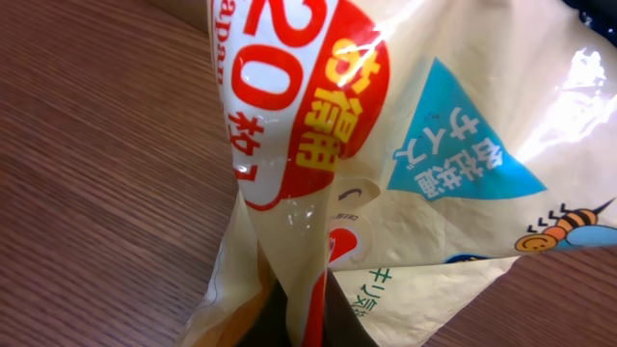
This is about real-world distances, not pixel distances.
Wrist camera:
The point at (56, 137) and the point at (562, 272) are thirty-nine centimetres apart.
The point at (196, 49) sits twenty-six centimetres from the camera.
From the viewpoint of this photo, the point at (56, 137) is twenty-one centimetres away.
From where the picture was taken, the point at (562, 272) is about twenty-five centimetres away.
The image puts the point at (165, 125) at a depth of twenty-three centimetres.
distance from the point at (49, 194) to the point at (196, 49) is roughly fifteen centimetres
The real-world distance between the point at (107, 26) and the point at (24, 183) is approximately fourteen centimetres.
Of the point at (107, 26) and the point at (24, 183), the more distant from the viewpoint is the point at (107, 26).
